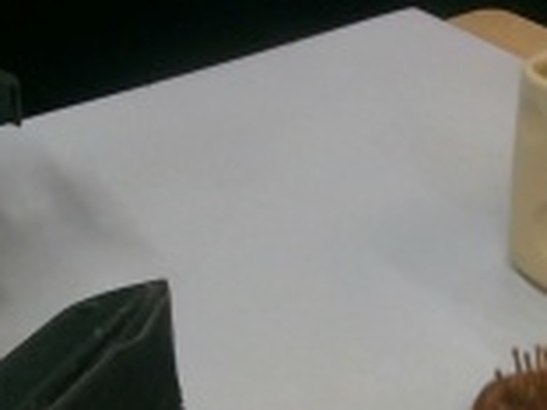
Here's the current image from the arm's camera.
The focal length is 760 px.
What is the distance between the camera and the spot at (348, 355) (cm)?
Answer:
34.2
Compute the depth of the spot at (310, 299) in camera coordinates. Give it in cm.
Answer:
37.8
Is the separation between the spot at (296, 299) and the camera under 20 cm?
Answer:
No
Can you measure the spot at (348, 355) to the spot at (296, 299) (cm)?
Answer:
4.9
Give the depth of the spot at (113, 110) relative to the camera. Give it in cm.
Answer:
57.5
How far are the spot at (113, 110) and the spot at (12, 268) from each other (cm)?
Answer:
17.6
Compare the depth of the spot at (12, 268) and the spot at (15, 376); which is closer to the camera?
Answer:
spot at (15, 376)
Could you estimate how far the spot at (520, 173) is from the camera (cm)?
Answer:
33.5
